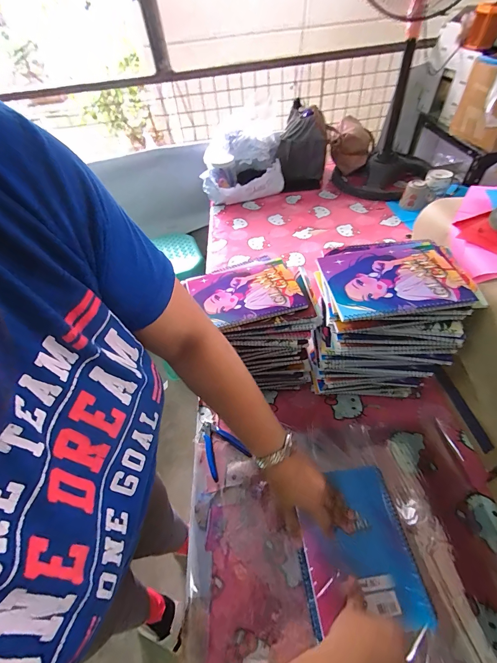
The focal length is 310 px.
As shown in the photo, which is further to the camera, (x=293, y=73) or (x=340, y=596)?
(x=293, y=73)

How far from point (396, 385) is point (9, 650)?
0.638 metres

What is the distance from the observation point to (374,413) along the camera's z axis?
0.634m

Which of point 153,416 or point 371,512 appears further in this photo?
point 371,512

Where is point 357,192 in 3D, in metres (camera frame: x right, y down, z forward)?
(0.442, -0.559, 1.237)

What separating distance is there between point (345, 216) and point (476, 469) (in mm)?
904

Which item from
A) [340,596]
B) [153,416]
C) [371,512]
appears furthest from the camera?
[371,512]

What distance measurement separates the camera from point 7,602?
174 millimetres

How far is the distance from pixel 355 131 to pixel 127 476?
1558 mm

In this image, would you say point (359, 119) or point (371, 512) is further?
point (359, 119)

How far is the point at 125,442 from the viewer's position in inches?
11.06

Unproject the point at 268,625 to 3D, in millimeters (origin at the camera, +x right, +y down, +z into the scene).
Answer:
(28, 423, 440)

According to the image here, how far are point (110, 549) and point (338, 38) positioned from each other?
2621 millimetres

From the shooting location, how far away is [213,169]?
1.198 m

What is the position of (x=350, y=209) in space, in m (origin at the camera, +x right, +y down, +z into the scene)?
(0.391, -0.466, 1.173)

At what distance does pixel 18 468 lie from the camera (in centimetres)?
19.2

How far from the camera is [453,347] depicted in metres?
0.504

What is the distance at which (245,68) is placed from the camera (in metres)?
1.204

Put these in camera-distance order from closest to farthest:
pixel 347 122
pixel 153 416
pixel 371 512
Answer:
pixel 153 416
pixel 371 512
pixel 347 122

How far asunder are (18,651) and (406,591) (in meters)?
0.446

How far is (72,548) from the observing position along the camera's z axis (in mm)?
213

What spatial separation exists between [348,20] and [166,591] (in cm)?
284.9

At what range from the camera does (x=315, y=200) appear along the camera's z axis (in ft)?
4.029
